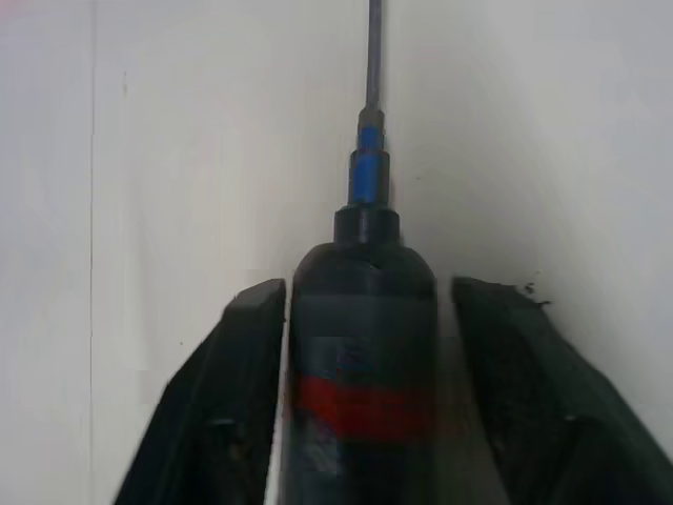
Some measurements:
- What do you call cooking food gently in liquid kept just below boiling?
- Simmering
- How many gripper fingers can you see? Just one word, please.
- Two
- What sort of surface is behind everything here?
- It is a plain, whitish surface with a few dark marks.
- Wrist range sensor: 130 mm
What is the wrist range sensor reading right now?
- 130 mm
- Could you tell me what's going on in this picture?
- A dark tool-like object with a thick body and a long thin rod sits between a gripper's black fingers, above a pale surface.
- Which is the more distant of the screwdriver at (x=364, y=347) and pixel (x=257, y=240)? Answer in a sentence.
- Measured from the camera, the farther of the screwdriver at (x=364, y=347) and pixel (x=257, y=240) is pixel (x=257, y=240).
